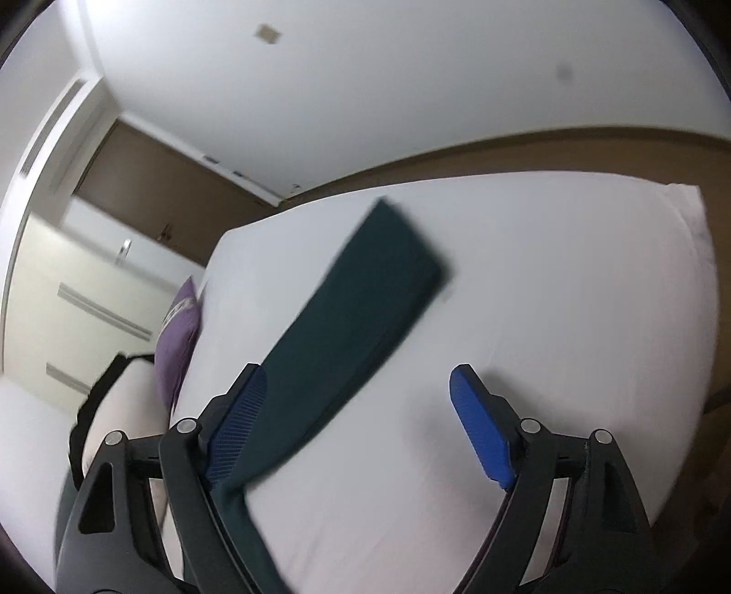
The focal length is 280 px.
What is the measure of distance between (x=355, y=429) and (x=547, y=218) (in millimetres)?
237

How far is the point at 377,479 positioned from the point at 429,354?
10.8 cm

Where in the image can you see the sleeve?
(365, 297)

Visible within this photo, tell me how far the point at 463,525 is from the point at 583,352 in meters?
0.13

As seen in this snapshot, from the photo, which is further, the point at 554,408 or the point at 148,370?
the point at 148,370

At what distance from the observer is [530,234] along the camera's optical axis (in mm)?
190

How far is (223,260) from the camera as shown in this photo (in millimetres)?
1016

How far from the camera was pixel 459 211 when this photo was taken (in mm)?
259

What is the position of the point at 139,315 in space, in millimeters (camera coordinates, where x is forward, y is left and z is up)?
(2011, 1935, -157)

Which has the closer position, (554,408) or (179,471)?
(179,471)

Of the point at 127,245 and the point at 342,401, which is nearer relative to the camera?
the point at 342,401

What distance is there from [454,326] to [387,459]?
0.11 meters

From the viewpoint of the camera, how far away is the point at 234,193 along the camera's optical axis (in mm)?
2629

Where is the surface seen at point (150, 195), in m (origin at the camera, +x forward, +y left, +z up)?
(2.148, 2.018, 1.014)

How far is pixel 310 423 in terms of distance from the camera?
26.1cm

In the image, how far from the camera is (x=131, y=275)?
6.850 feet

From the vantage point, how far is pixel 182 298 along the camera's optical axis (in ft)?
3.58

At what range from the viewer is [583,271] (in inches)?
5.74
